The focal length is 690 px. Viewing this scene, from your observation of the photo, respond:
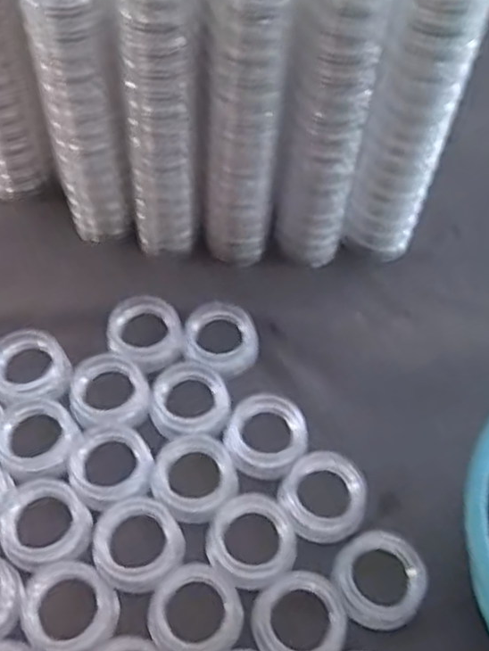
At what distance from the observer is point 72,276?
2.273 ft

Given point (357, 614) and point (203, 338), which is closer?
point (357, 614)

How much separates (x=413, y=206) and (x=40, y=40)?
1.193 feet

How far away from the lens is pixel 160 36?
0.505 metres

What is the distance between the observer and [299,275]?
71.4 cm

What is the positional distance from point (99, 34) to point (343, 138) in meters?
0.211

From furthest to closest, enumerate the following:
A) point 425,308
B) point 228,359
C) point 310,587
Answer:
point 425,308
point 228,359
point 310,587

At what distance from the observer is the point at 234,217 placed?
2.151 ft

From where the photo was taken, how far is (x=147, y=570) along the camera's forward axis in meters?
0.515

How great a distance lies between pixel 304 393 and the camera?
0.696 metres

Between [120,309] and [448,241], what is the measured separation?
14.11 inches

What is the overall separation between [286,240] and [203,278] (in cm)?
9.6

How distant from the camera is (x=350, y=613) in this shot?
0.519m

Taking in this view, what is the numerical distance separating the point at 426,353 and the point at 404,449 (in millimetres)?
96

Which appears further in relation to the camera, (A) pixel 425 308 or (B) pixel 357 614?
(A) pixel 425 308

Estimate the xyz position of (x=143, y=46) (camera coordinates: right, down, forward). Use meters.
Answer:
(-0.075, -0.205, 0.516)

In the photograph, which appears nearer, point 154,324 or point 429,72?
point 429,72

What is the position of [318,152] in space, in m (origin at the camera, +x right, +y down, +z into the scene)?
(0.063, -0.148, 0.599)

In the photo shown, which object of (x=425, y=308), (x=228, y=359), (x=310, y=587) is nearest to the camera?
(x=310, y=587)

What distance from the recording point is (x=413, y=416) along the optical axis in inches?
26.64

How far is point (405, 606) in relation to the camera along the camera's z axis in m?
0.510

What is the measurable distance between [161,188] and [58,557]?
1.070 ft

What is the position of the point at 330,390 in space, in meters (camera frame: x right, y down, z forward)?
(0.086, 0.065, 0.693)
